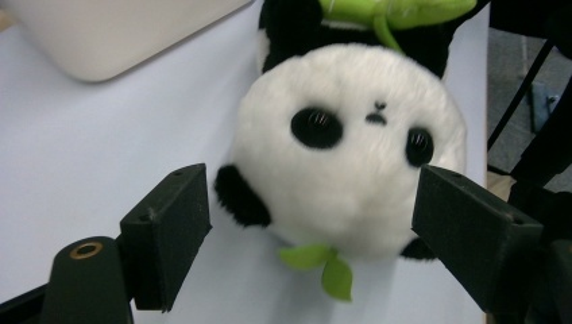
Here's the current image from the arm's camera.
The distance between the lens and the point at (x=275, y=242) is 21 cm.
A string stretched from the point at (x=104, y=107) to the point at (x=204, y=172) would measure 23 cm.
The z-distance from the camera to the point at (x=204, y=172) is 10 cm.
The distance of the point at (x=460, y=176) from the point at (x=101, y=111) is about 29 cm.
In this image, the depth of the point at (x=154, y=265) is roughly 7 cm.
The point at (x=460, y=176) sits 9 cm from the camera.
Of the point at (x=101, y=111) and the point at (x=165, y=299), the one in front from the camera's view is the point at (x=165, y=299).
